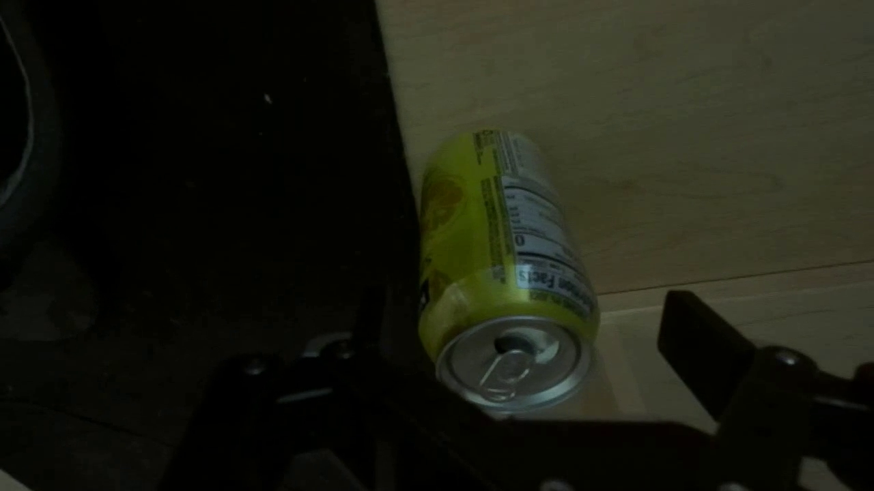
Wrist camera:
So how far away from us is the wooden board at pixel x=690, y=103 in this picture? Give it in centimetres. ~24 cm
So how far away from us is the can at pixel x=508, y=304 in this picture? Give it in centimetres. ~16 cm
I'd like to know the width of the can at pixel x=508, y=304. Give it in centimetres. ~6 cm
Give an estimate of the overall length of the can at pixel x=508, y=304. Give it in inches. ~5 in
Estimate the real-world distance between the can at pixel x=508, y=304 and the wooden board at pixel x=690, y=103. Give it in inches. ~6 in
